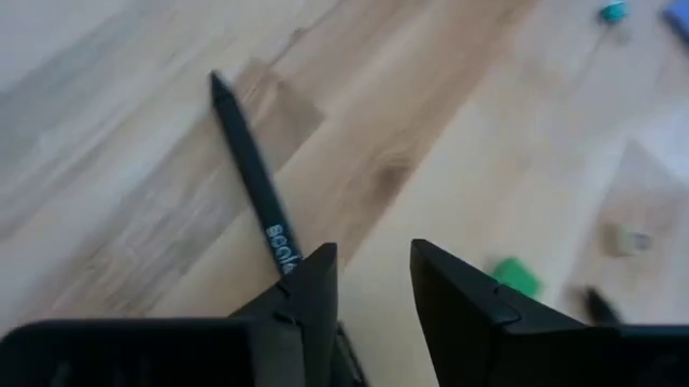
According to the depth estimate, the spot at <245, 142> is 5 inches from the camera.
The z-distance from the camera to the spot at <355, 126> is 6 inches.
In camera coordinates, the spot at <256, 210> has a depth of 5 inches.
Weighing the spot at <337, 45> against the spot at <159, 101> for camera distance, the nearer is the spot at <159, 101>.
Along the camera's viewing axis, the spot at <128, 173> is 5 inches out.
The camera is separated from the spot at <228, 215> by 5 inches.
